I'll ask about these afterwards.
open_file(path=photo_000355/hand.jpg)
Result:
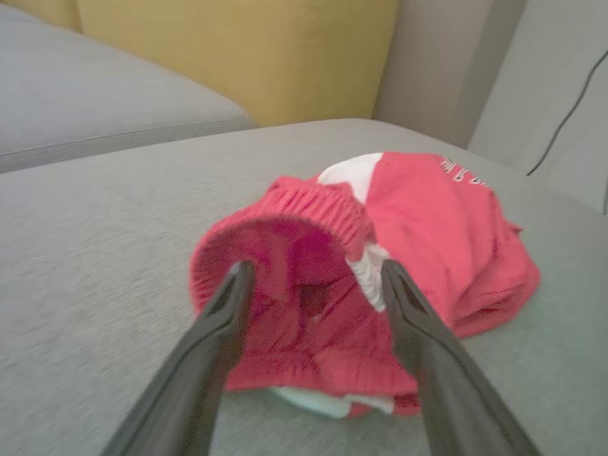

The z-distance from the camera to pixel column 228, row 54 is 75 centimeters.
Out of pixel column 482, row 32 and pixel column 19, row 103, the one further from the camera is pixel column 482, row 32.
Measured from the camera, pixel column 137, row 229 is 23 centimeters away.
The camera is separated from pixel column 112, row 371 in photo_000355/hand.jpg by 14 centimeters.
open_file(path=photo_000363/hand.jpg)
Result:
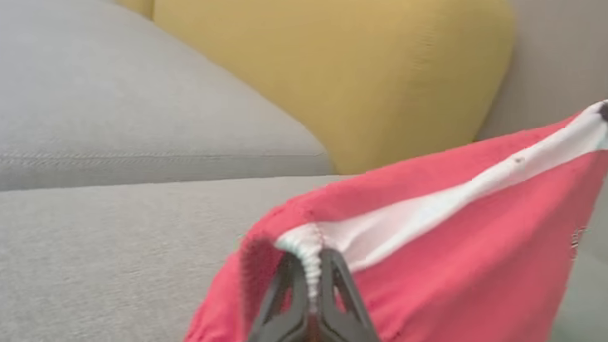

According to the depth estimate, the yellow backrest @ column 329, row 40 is 82 centimeters from the camera.
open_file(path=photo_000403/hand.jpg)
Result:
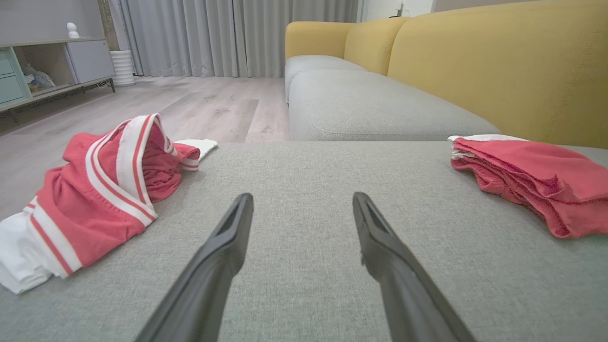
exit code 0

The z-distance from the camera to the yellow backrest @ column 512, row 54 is 71 centimeters.
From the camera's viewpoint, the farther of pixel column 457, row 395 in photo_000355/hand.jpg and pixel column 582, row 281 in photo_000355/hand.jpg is pixel column 582, row 281 in photo_000355/hand.jpg.
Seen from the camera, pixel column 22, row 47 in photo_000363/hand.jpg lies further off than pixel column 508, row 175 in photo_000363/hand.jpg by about 48 centimeters.
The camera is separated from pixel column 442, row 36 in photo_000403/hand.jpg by 105 centimeters.
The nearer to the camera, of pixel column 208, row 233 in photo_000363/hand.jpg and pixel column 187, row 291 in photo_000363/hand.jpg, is pixel column 187, row 291 in photo_000363/hand.jpg.
